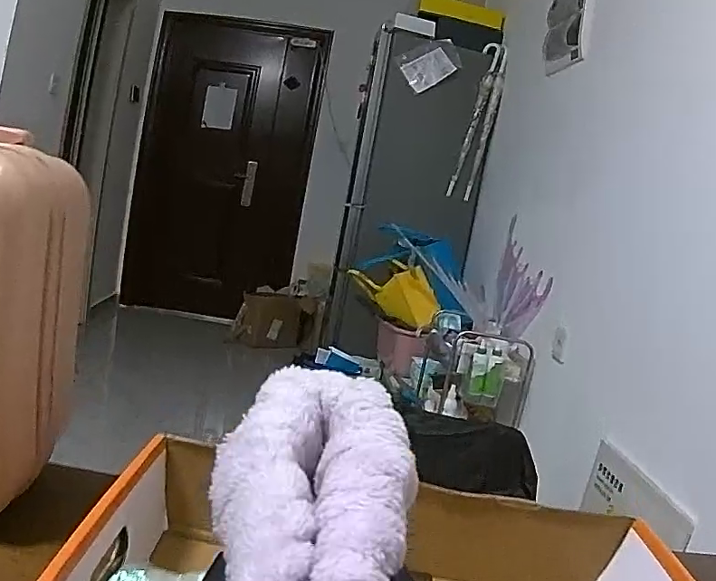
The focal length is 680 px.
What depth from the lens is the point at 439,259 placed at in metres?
2.589

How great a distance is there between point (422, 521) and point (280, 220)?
438.6 centimetres

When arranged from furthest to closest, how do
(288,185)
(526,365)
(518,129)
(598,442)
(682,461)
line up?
1. (288,185)
2. (518,129)
3. (526,365)
4. (598,442)
5. (682,461)

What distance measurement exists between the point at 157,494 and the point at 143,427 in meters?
2.326

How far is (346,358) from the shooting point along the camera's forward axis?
2.887m

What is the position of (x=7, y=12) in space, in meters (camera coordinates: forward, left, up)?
(2.250, 1.326, 1.152)

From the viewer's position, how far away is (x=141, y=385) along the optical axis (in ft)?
10.044

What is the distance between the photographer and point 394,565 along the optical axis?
0.120m

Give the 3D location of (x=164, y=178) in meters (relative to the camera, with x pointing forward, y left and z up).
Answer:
(4.585, 1.336, 0.811)

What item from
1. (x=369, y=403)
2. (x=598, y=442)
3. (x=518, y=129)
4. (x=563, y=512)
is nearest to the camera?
(x=369, y=403)

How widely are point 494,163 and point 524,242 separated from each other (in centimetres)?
66.0

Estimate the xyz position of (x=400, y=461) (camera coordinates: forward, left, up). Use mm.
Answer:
(142, -9, -36)

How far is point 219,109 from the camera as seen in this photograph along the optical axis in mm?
4556

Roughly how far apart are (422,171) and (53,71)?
175.2cm

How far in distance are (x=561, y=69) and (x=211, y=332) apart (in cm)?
289.1

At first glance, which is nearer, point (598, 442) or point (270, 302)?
point (598, 442)

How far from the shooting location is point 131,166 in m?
4.477

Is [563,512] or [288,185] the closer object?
[563,512]

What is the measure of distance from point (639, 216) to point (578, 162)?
0.470 metres

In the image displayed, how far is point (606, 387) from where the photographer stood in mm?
1507

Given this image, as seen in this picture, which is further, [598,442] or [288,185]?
[288,185]

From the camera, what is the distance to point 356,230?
295.0 centimetres

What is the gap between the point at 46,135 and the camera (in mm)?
2928
